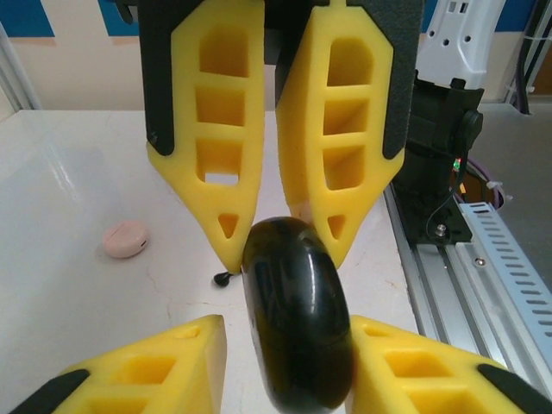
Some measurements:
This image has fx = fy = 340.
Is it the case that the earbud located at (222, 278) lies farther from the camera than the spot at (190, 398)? yes
